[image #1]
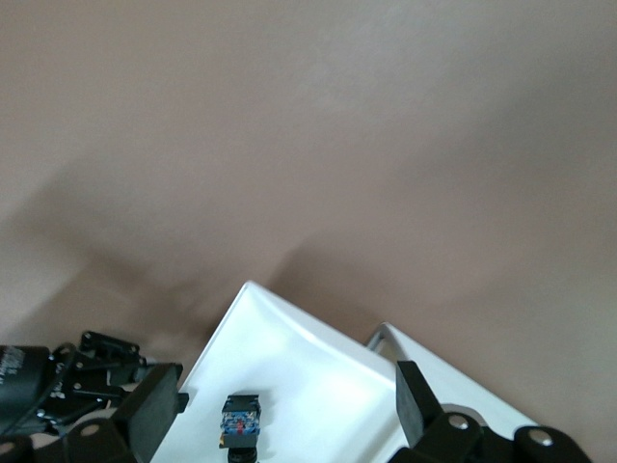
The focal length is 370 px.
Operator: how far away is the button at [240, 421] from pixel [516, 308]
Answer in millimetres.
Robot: 353
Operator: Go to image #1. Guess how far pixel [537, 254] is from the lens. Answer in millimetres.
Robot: 452
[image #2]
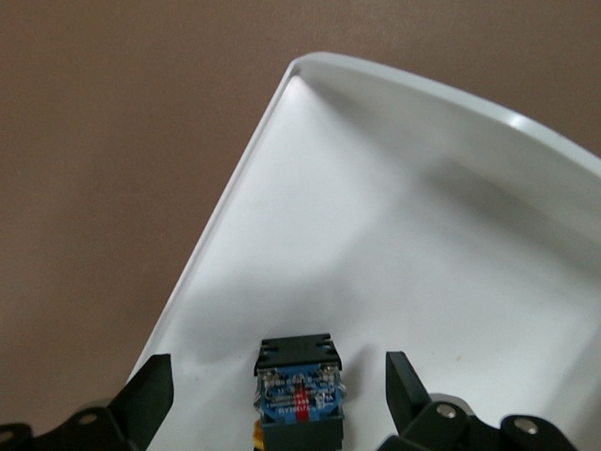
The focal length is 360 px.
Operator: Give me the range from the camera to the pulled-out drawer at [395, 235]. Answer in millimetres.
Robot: 168
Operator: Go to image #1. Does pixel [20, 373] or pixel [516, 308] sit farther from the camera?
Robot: pixel [516, 308]
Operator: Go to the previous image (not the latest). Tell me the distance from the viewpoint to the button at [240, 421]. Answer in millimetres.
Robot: 350
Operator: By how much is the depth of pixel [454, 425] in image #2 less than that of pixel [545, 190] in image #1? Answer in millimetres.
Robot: 341
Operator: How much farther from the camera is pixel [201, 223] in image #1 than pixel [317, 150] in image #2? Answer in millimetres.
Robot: 267
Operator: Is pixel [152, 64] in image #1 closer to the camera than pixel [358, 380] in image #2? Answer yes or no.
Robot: No.
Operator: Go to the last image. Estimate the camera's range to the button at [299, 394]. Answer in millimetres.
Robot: 143
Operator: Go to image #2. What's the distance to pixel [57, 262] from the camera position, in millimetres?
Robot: 238
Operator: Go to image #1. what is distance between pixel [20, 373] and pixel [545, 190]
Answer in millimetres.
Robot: 564
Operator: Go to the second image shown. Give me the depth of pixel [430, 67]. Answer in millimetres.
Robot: 237
